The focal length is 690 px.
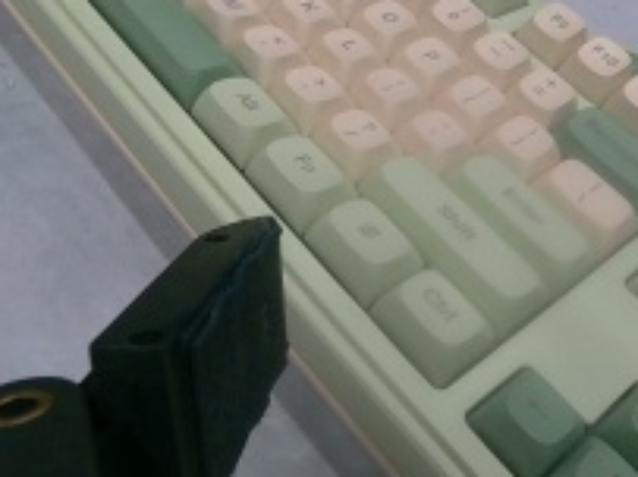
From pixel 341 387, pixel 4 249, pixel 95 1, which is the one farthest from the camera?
pixel 95 1

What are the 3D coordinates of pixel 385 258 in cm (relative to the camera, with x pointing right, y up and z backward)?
(1.5, -0.4, -14.8)

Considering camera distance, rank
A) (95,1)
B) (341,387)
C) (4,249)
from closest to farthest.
1. (341,387)
2. (4,249)
3. (95,1)

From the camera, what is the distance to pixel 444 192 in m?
0.161

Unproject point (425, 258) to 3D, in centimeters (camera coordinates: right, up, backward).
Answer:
(2.5, -0.5, -15.5)

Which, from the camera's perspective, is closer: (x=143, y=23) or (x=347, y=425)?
(x=347, y=425)

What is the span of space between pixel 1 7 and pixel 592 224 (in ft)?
0.607

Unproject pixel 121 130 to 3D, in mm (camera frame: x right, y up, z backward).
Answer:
(-49, 28, -187)

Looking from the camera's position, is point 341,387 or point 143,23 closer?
point 341,387

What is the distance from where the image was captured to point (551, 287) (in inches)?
5.97

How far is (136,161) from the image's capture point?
7.31 inches

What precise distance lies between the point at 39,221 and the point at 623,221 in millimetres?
143

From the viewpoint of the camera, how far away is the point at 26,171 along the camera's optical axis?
0.615ft

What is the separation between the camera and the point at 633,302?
0.506 feet

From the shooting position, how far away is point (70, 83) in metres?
0.202

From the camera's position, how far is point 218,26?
0.193 metres

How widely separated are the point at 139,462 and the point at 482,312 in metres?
0.091

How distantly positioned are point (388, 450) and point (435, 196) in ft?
0.193

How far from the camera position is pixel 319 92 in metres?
0.178

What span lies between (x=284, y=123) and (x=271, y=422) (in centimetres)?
7.0

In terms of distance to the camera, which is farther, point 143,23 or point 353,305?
point 143,23

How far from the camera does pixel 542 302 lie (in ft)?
0.490

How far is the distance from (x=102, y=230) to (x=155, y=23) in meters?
0.056
